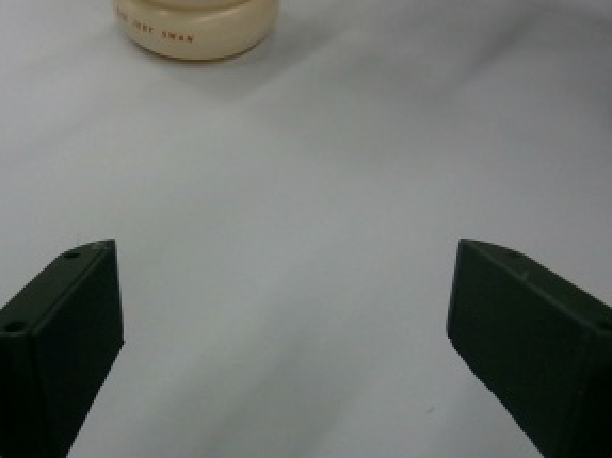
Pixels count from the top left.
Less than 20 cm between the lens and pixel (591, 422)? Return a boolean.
True

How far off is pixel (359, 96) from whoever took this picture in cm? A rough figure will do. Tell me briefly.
Pixel (359, 96) sits about 28 cm away.

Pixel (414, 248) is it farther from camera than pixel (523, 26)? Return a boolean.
False

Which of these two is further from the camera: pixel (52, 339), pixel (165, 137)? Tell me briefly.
pixel (165, 137)

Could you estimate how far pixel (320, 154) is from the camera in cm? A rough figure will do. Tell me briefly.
24 cm or so.

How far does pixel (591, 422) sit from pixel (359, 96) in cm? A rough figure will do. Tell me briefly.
23 cm

